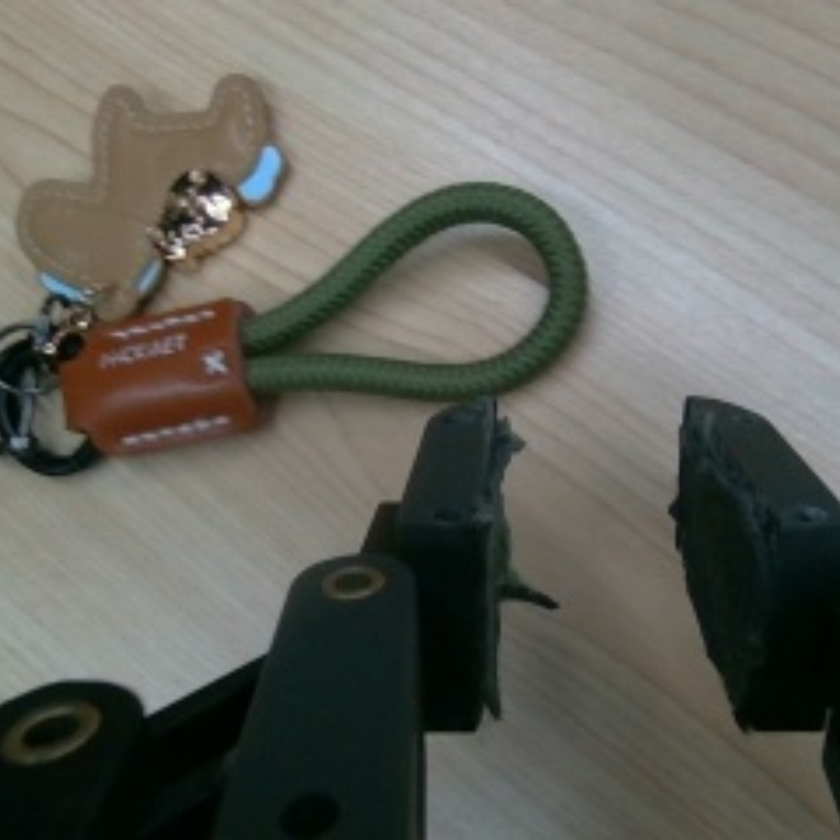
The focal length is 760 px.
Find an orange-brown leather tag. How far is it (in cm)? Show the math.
Position in the image: (159, 393)
Opposite edges: (63, 402), (244, 363)
Size in pixels = √((244 − 63)² + (402 − 363)²) = 185 px
Actual size ≈ 3.5 cm
Distance from the camera = focal length × actual size ÷ size in pixels = 760 × 3.5 ÷ 185 = 14.4 cm
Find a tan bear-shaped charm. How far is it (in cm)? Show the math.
Position in the image: (190, 166)
Opposite edges: (52, 293), (247, 78)
Size in pixels = √((247 − 52)² + (293 − 78)²) = 290 px
Actual size ≈ 5.8 cm
Distance from the camera = focal length × actual size ÷ size in pixels = 760 × 5.8 ÷ 290 = 15.2 cm
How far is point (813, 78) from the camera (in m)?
0.134
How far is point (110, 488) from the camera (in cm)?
14.7
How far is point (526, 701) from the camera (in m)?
0.129
